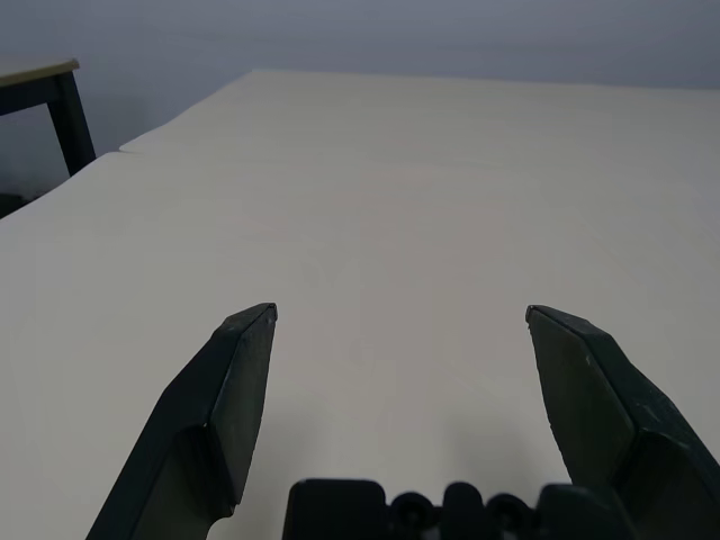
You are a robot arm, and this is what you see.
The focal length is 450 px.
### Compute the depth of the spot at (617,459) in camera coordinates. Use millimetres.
78 mm

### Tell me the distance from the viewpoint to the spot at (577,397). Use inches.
4 in

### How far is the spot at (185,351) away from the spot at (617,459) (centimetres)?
19 cm

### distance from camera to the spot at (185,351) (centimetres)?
21 cm

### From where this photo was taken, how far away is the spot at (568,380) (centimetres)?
10 cm

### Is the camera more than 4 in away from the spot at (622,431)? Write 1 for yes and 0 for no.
0

